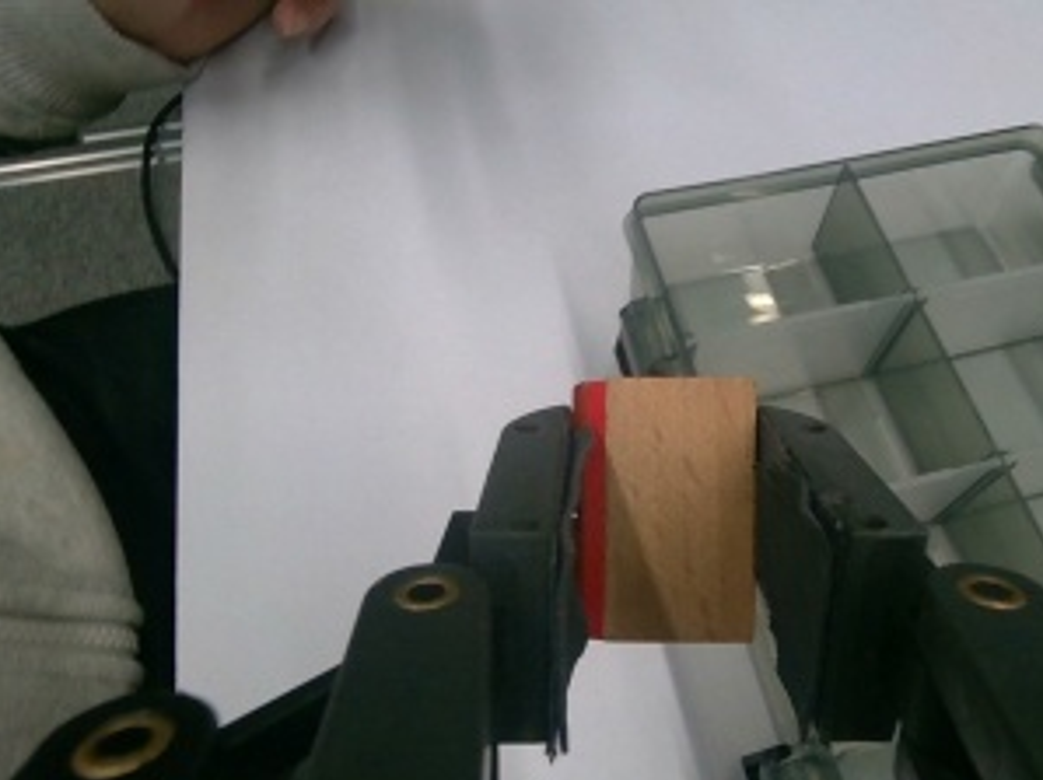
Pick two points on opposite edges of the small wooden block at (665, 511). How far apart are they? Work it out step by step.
Physical size ≈ 3.1 cm
Edges: (665, 379), (665, 638)
Size in the image = 638 − 379 = 259 px
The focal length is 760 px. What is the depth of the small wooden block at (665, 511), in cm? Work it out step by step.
Depth = focal length × physical size / size in the image = 760 × 3.1 / 259 = 9.1 cm
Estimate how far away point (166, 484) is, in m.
0.298
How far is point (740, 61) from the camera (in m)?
0.296
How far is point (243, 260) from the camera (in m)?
0.252
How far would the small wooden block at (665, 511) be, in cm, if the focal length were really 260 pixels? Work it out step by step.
Depth = focal length × physical size / size in the image = 260 × 3.1 / 259 = 3.1 cm
